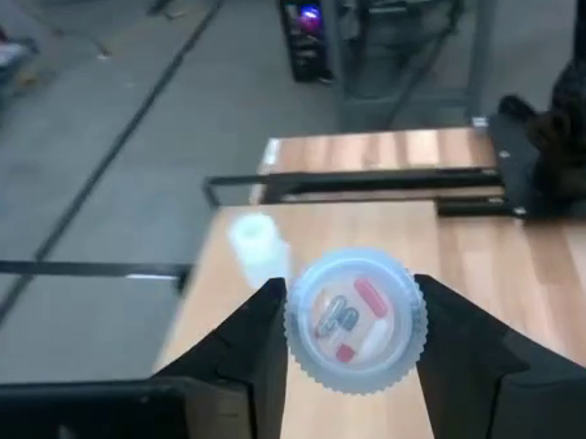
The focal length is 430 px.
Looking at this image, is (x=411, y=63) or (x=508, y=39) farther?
(x=508, y=39)

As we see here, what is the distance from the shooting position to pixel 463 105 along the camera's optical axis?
1.794 meters

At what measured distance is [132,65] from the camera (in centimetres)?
319.6

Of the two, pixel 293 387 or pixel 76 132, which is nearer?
pixel 293 387

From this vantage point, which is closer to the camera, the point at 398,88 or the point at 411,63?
the point at 398,88

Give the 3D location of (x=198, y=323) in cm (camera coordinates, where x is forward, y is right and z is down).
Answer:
(31.5, -7.0, 7.7)

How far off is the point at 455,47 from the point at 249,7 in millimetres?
2062

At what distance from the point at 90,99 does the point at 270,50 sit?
4.182 feet

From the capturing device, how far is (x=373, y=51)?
2021 mm

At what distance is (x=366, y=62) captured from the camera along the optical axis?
2.030 m

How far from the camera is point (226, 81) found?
272.5 cm

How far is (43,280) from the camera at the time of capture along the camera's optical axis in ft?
5.864

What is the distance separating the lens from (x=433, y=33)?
200.2cm

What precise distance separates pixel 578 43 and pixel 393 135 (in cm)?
30.1

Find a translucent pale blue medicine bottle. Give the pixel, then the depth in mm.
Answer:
(355, 318), 88 mm

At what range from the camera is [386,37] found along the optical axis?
1.963 m

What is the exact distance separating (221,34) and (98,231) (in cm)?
204.4

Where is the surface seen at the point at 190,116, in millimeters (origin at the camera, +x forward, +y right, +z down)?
(2493, -597, -597)
